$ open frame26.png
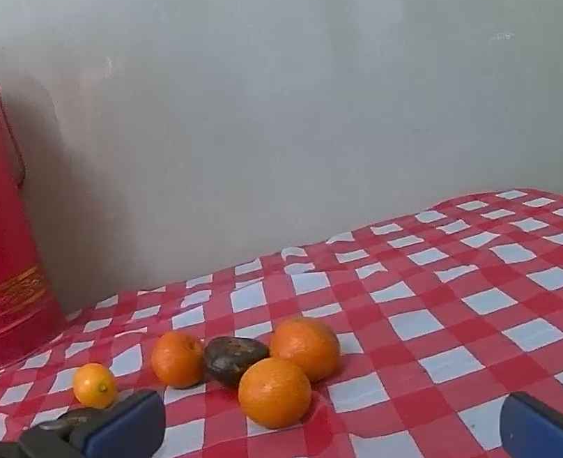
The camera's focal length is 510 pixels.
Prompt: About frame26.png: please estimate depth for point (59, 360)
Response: 44.4 cm

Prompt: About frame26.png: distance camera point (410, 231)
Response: 56.1 cm

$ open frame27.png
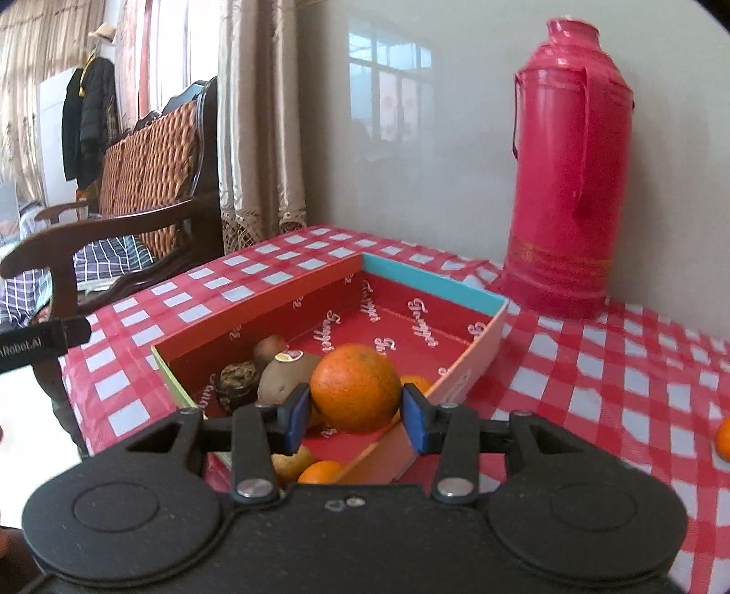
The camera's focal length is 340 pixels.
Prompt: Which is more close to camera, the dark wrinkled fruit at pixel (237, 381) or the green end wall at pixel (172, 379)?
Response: the green end wall

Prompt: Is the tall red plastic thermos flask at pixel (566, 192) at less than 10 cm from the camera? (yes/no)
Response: no

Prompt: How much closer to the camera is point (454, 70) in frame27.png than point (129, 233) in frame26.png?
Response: 17.1 cm

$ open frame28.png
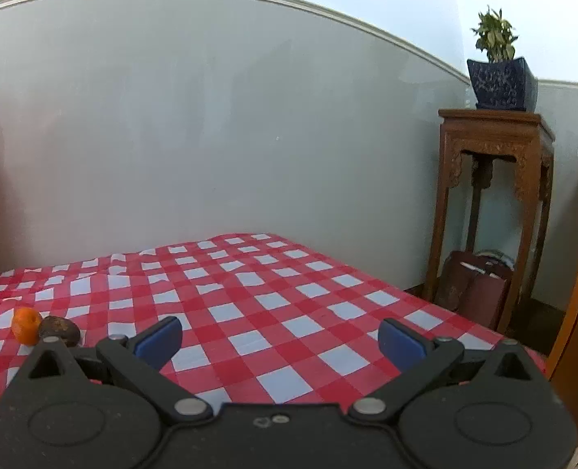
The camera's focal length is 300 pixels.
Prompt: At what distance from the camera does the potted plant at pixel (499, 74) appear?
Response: 60.6 cm

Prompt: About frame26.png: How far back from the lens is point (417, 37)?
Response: 59.5 cm

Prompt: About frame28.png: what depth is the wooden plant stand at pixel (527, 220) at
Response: 58.7 cm

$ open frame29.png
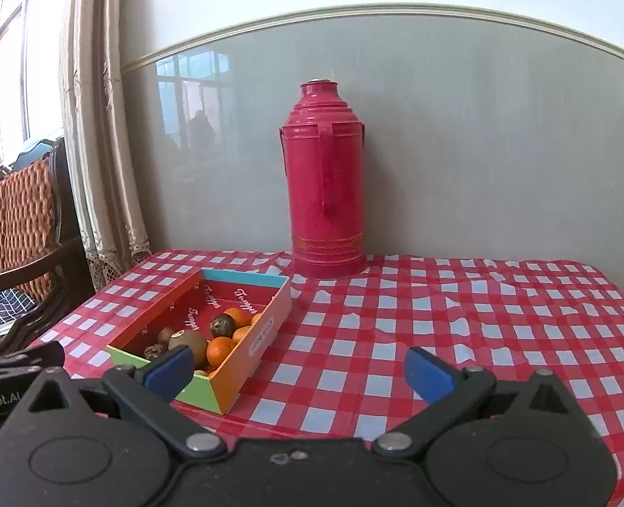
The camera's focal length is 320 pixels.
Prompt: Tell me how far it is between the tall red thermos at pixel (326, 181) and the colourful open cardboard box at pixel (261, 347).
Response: 28.5 cm

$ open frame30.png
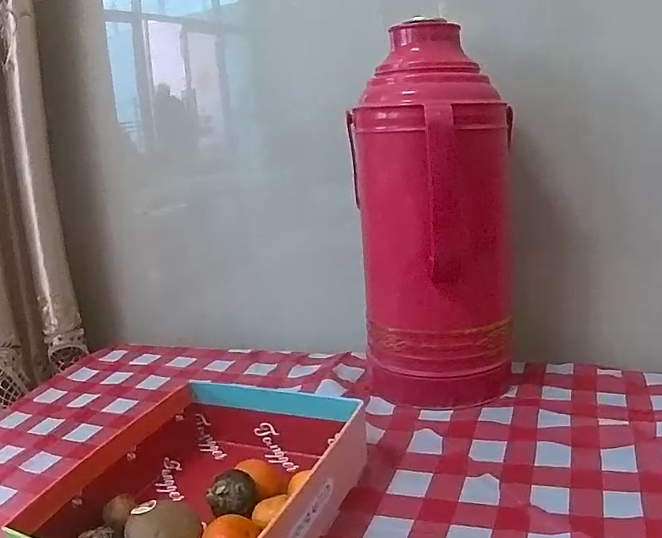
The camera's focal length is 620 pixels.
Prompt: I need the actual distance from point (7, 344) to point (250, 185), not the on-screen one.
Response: 40.7 cm

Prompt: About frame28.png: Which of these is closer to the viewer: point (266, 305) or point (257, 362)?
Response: point (257, 362)

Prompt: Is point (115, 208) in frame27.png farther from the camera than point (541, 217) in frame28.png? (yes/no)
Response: yes

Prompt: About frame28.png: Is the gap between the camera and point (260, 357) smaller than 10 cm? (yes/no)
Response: no

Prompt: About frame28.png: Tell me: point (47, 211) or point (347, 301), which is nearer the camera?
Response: point (347, 301)

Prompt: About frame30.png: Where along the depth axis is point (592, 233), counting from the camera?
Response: 65.3 cm

